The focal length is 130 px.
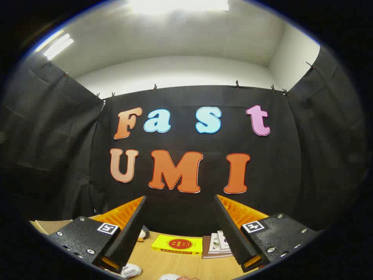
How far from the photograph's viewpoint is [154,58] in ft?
5.936

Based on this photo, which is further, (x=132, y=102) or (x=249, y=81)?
(x=249, y=81)

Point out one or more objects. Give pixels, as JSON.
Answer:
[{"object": "wooden worktop", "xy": [176, 264]}, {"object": "flat yellow book", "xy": [177, 244]}]

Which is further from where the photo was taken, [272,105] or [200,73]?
[200,73]

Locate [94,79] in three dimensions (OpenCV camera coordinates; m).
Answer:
(-1.894, -1.496, 1.855)

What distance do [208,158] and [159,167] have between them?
1.159 feet

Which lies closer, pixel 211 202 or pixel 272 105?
pixel 211 202

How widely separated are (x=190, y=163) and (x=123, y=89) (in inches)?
61.98

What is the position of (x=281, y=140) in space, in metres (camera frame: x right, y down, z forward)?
(0.767, -0.008, 0.814)

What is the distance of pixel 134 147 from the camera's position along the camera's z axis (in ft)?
3.159

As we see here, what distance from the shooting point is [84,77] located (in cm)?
201.3

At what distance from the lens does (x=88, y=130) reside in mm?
990

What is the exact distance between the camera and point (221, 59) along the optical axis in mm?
1675

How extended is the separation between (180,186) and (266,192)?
0.627 metres

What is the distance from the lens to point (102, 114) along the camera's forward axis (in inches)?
45.57

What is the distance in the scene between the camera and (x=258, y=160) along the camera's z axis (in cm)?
79.2

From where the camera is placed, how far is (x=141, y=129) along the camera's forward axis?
1.013 metres

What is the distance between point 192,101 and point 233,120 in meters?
0.397
